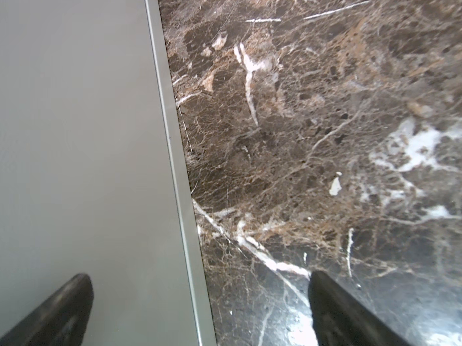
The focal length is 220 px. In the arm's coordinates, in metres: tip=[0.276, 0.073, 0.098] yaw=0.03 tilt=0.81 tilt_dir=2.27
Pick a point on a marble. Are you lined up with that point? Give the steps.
Marble: at (344, 75)
Where the gripper would land, going straight down: (261, 242)
Offset right in the picture ≈ 0.062 m
Offset up in the picture ≈ 0.108 m
Picture right, in the arm's axes = (cos(yaw), sin(yaw)) = (cos(0.03), sin(0.03)) = (1.000, 0.030)
Picture up, in the arm's axes = (-sin(yaw), cos(yaw)) = (-0.030, 1.000)
Move = offset right × picture right + offset up × picture up = 0.062 × (1.000, 0.030) + 0.108 × (-0.030, 1.000) = (0.059, 0.110) m
Target = tip + move = (0.276, 0.073) + (0.059, 0.110) = (0.335, 0.183) m
Length of the move = √(0.059² + 0.110²) = 0.125 m
Lined up (within 0.02 m)? 0.125 ≥ 0.02, so no
